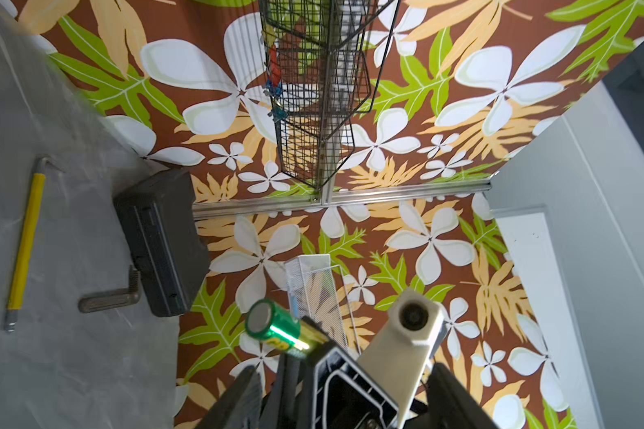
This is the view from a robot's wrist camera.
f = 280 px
[INFO] forward end effector travel left to the green battery: 1.0 cm
[INFO] the green battery vertical offset from gripper line, gripper frame: up 1.4 cm
[INFO] the green battery left or right of hand: left
